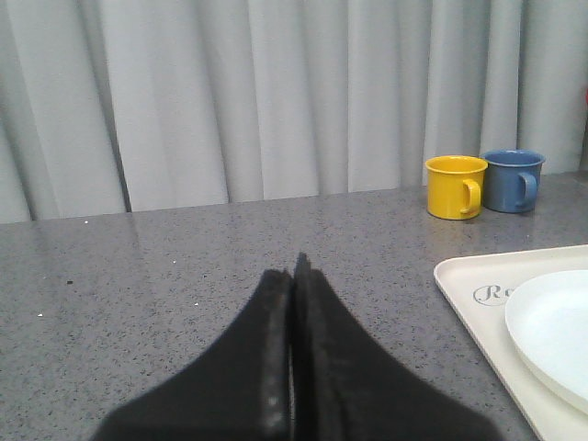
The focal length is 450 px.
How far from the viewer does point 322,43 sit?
653 mm

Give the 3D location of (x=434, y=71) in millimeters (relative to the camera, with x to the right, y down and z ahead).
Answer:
(206, -191, 670)

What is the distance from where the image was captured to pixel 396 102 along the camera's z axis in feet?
2.247

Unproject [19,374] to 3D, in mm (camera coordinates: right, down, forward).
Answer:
(-225, 142, 370)

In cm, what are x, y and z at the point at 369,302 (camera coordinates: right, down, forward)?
(7.1, 9.8, 43.0)

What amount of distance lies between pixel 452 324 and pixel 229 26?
19.15 inches

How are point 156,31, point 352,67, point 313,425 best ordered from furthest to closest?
1. point 352,67
2. point 156,31
3. point 313,425

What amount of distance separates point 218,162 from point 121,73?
7.12 inches

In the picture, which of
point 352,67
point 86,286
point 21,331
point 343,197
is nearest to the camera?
point 21,331

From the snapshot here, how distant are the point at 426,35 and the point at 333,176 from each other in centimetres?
25.1

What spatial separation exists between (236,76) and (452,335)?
46.2cm

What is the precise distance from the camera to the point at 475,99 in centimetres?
70.3

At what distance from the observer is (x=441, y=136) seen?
0.701 m

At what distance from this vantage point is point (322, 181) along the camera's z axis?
72.7 centimetres

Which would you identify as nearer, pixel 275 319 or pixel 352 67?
pixel 275 319

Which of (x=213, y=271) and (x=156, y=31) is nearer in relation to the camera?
(x=213, y=271)

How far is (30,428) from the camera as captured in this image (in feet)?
1.040

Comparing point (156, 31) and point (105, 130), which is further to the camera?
point (105, 130)

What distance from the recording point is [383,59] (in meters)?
0.659

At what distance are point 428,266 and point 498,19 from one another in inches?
15.76

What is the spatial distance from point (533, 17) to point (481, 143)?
0.635ft

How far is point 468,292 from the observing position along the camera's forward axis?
430 millimetres

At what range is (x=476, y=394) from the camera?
31.9cm
